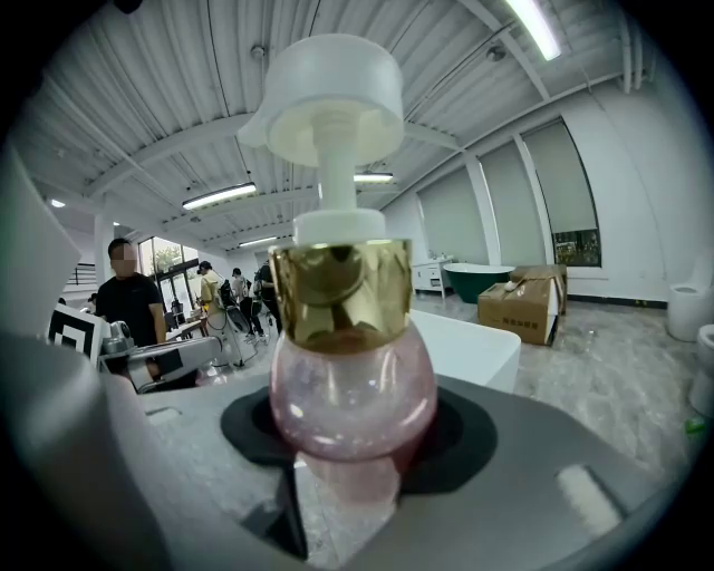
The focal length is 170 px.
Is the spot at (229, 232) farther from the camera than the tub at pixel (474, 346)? yep
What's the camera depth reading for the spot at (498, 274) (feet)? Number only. 6.7
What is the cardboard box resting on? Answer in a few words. The grey floor
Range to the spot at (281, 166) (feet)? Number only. 7.4
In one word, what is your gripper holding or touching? Bottle
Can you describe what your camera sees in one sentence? A pump bottle with a pink body, gold collar and white top stands close to the camera, in a bright white room with bathtubs, a cardboard box and several people in the background.
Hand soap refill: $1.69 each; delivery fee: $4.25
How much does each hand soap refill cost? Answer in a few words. $1.69 each
